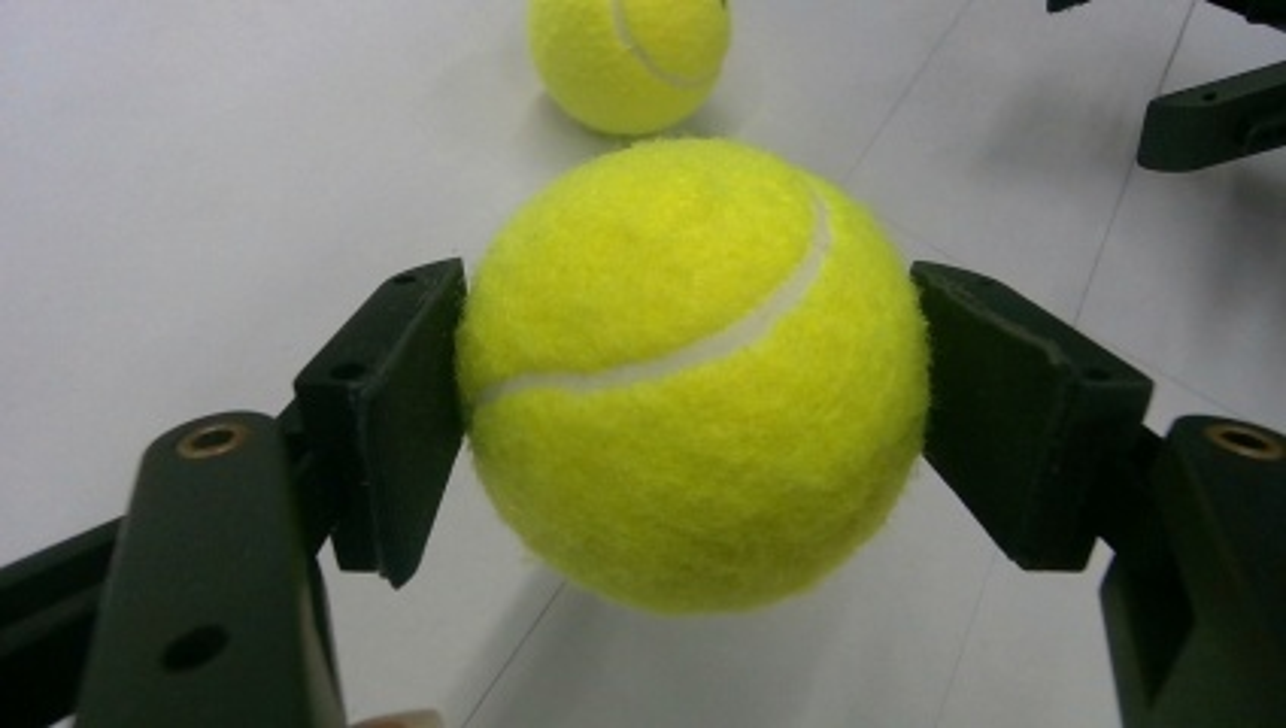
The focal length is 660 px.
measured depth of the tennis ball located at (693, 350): 8 cm
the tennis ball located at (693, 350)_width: 7 cm
